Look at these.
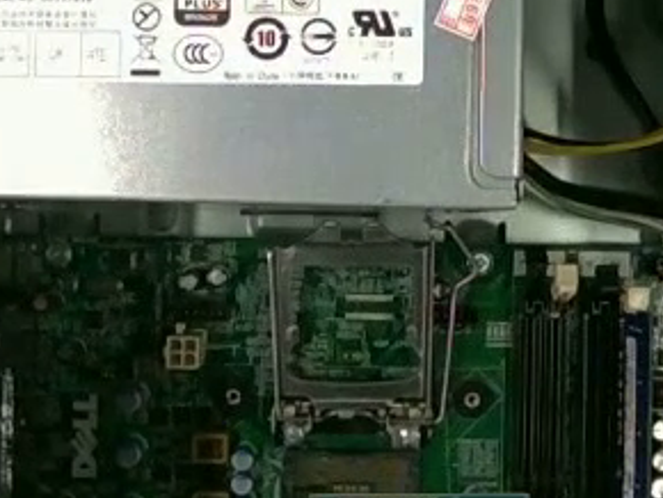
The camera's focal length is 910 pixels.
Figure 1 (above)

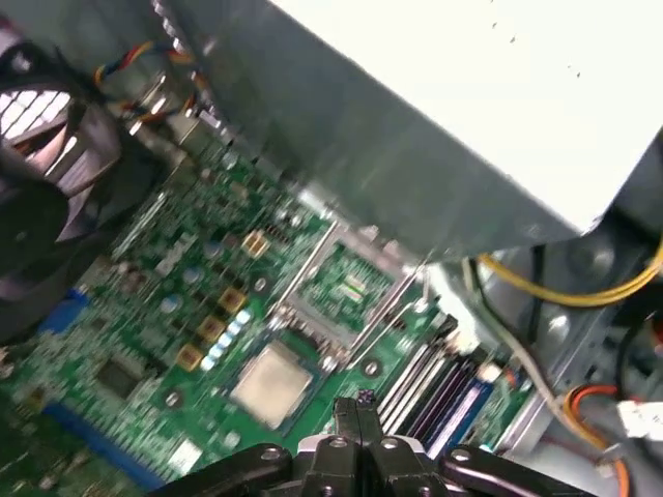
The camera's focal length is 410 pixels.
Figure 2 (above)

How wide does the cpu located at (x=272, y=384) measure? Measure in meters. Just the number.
0.032

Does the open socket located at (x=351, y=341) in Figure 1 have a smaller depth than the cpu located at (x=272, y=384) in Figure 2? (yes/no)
No

